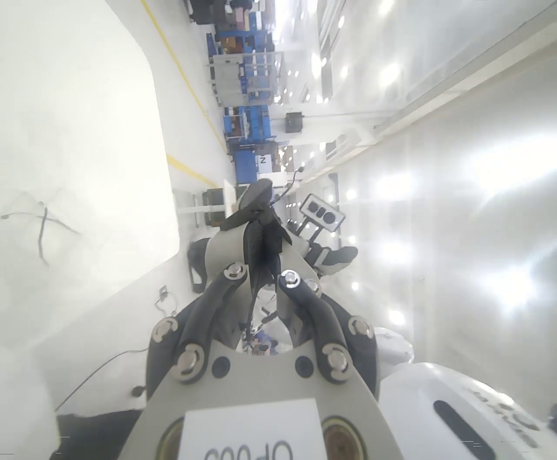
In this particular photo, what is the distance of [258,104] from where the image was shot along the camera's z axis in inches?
203.16

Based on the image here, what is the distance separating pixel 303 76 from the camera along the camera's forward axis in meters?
5.454

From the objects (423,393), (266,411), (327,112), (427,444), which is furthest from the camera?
(327,112)

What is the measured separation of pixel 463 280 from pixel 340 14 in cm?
640.0

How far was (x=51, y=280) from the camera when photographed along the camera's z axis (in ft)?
0.842

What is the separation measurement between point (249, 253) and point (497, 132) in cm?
481.0

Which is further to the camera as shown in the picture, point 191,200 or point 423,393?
point 191,200

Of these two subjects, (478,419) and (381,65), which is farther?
(381,65)

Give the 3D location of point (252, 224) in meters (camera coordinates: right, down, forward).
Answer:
(-0.010, -0.002, 0.121)

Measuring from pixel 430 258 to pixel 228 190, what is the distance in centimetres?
414.0

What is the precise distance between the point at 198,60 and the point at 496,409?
16.381 ft

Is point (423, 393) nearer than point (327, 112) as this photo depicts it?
Yes

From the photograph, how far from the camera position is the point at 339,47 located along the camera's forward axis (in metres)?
5.095

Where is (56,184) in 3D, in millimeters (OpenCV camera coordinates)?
(-299, -62, 274)

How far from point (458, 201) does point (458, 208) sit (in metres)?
0.110

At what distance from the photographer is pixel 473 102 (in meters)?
3.228

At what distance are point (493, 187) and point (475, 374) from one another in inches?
121.02

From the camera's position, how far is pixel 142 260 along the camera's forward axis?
45.7 centimetres

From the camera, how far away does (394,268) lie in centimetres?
450.0

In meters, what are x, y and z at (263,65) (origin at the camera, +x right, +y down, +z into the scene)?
(-0.106, -3.875, 4.633)

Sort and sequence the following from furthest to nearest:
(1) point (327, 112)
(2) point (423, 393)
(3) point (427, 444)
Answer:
(1) point (327, 112) > (2) point (423, 393) > (3) point (427, 444)

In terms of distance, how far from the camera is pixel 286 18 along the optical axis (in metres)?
4.870

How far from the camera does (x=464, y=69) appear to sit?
123.92 inches
